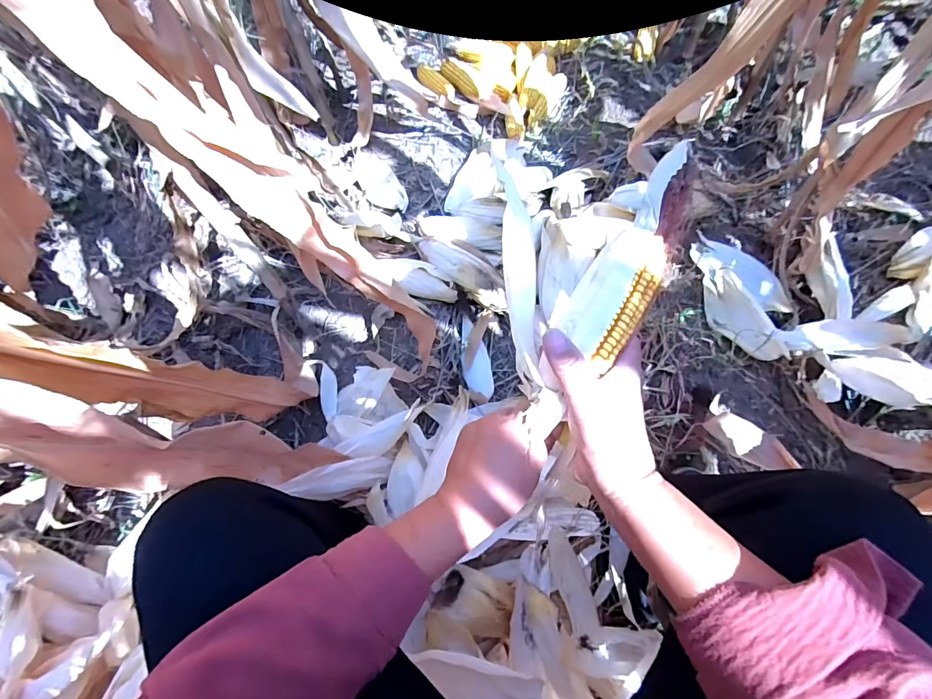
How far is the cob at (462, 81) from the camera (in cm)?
118.0
